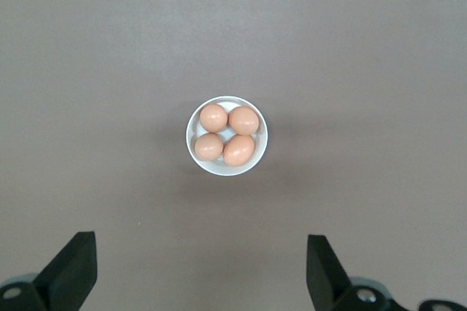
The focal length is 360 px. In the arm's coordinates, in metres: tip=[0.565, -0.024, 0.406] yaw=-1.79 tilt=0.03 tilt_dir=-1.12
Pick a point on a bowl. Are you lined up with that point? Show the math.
Bowl: at (227, 135)
Where the gripper would land: (213, 128)
Gap right in the picture ≈ 0.021 m
Gap up in the picture ≈ -0.015 m
Picture right, in the arm's axes = (cos(yaw), sin(yaw)) = (cos(-1.79), sin(-1.79)) = (-0.217, -0.976)
Picture up, in the arm's axes = (-sin(yaw), cos(yaw)) = (0.976, -0.217)
Move = gap right × picture right + gap up × picture up = 0.021 × (-0.217, -0.976) + (-0.015) × (0.976, -0.217) = (-0.019, -0.017) m
Target = tip + move = (0.565, -0.024) + (-0.019, -0.017) = (0.546, -0.041) m
Length of the move = √((-0.019)² + (-0.017)²) = 0.025 m
Lined up (within 0.02 m)? 0.025 ≥ 0.02, so no
